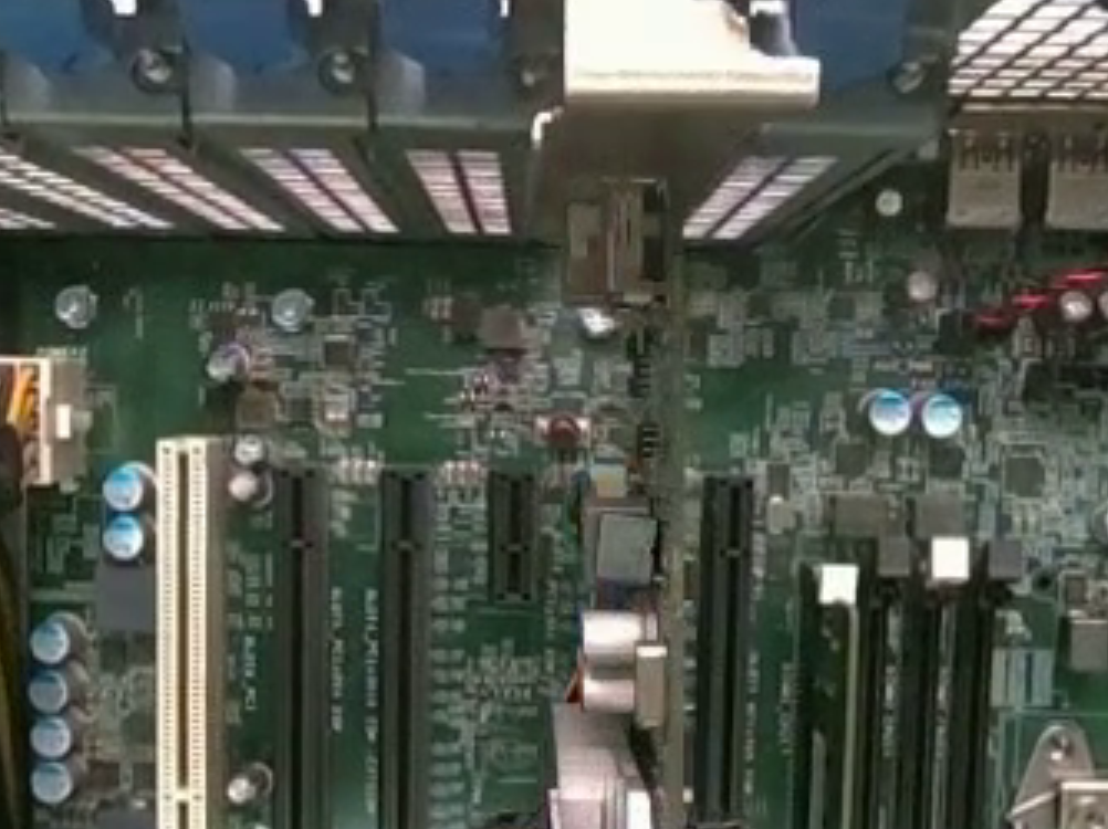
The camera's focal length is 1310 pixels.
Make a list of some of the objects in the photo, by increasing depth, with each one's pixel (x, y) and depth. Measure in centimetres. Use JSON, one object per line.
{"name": "black PCIe slot", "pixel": [512, 495], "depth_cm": 24.7}
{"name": "blue capacitor", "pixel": [943, 416], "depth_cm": 24.7}
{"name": "blue capacitor", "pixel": [131, 485], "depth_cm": 24.8}
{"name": "blue capacitor", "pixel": [121, 538], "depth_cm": 24.8}
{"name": "blue capacitor", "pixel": [58, 638], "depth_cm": 25.0}
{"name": "blue capacitor", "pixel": [51, 737], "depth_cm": 25.1}
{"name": "blue capacitor", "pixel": [51, 784], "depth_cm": 25.1}
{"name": "black PCIe slot", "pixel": [721, 654], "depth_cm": 25.4}

